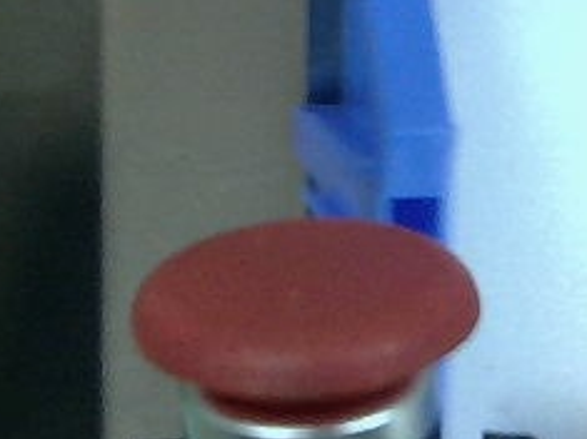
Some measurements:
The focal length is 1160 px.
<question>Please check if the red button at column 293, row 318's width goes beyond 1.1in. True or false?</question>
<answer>true</answer>
